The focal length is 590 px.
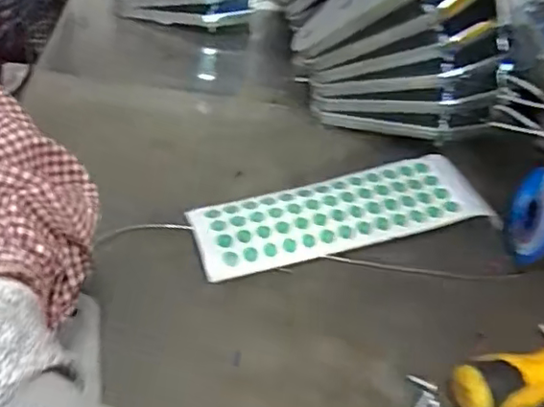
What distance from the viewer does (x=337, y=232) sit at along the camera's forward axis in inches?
15.14

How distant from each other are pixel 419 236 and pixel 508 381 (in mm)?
110

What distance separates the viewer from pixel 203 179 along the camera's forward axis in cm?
42.3

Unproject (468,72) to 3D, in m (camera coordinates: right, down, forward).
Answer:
(0.141, -0.095, 0.438)

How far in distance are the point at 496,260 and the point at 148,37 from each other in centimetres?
37.8

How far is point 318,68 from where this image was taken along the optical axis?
45.8cm

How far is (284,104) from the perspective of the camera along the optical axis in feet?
1.620

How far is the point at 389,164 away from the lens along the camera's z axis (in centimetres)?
43.0

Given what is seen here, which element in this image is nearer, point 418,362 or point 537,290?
point 418,362

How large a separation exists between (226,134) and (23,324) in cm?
28.7

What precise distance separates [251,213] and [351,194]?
0.070 m

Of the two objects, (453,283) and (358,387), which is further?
(453,283)

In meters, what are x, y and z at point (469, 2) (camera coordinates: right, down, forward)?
(0.128, -0.132, 0.397)

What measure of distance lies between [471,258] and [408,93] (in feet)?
0.440

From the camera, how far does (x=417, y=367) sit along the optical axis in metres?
0.339

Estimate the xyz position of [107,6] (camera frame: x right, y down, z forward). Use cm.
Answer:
(-16.0, -19.3, 56.0)

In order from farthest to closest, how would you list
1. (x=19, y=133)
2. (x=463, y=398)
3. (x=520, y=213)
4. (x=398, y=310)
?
(x=520, y=213) → (x=398, y=310) → (x=463, y=398) → (x=19, y=133)

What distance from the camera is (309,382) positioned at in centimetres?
32.3

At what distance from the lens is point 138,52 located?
1.898 ft

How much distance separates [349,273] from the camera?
0.378 metres

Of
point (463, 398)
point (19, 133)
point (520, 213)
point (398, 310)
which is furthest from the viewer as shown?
point (520, 213)

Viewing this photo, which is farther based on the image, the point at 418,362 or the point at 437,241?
the point at 437,241

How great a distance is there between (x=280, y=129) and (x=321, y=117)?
0.124 feet
